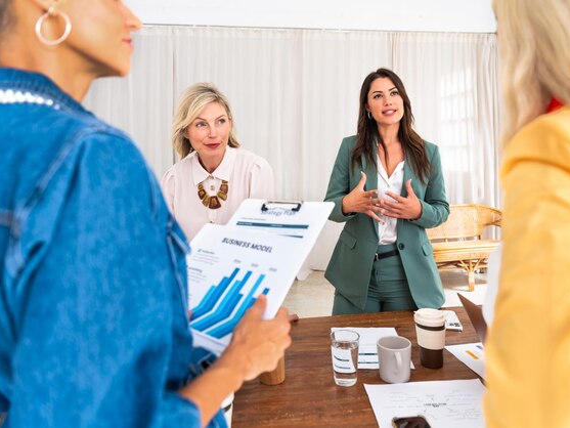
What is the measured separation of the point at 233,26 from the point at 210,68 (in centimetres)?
61

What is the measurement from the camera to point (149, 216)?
529 mm

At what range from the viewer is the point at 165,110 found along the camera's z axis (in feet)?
19.0

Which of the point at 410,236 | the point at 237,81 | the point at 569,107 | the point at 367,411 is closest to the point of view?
the point at 569,107

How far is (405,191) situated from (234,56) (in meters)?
4.19

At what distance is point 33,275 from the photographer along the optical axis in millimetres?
487

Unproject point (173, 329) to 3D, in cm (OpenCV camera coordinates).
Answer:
(-15, 15, 59)

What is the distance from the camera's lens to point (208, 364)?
703 mm

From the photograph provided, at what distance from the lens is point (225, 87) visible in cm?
583

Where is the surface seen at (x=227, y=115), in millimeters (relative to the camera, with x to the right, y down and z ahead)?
(-292, -503, 2304)

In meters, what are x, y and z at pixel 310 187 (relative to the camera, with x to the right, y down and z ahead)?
(0.34, -0.35, 6.02)

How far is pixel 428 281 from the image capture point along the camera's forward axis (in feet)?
6.90

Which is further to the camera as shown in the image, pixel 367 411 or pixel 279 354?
pixel 367 411

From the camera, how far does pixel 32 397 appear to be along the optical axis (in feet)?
1.55

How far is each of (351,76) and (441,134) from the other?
4.85ft

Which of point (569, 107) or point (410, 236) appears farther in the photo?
point (410, 236)

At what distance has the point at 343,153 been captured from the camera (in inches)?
94.5

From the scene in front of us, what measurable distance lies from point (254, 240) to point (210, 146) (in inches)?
57.4

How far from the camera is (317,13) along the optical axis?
587 cm

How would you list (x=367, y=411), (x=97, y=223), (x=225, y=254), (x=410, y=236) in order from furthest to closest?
(x=410, y=236) → (x=367, y=411) → (x=225, y=254) → (x=97, y=223)

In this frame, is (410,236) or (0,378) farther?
(410,236)

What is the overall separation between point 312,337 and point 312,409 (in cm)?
43

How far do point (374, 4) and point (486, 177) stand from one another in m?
2.78
